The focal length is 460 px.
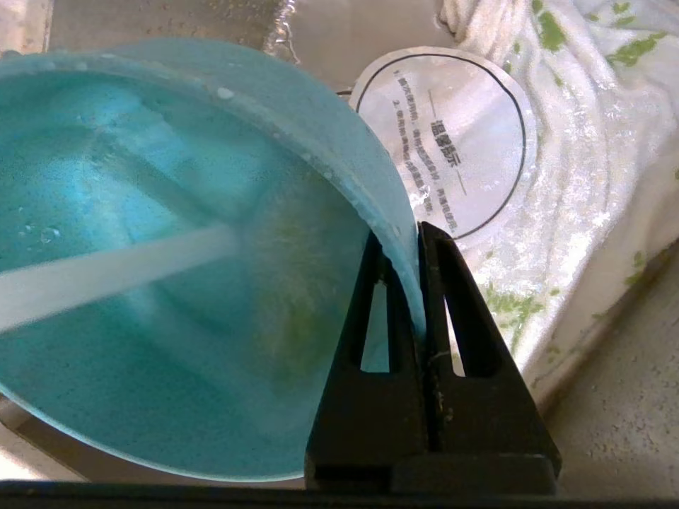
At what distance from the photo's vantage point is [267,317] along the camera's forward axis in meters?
0.181

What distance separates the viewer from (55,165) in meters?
0.145

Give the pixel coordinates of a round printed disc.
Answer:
(456,141)

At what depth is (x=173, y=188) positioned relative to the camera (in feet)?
0.540

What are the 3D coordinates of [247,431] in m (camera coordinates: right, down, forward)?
(-0.033, 0.064, 0.167)

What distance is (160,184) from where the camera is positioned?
0.535 feet

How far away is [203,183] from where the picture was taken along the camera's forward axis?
164 millimetres

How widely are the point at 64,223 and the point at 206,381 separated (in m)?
0.076

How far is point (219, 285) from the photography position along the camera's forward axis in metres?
0.182

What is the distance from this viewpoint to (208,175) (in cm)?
16.3

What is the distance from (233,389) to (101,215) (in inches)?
3.13

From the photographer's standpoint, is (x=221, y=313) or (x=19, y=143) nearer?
(x=19, y=143)

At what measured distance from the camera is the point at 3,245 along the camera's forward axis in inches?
5.66

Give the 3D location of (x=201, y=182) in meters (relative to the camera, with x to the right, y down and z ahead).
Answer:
(-0.049, -0.025, 0.164)

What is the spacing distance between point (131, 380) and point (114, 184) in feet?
0.237

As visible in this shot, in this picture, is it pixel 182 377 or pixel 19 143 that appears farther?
pixel 182 377

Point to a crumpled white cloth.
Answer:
[591, 177]

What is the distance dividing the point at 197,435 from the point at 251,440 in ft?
0.066
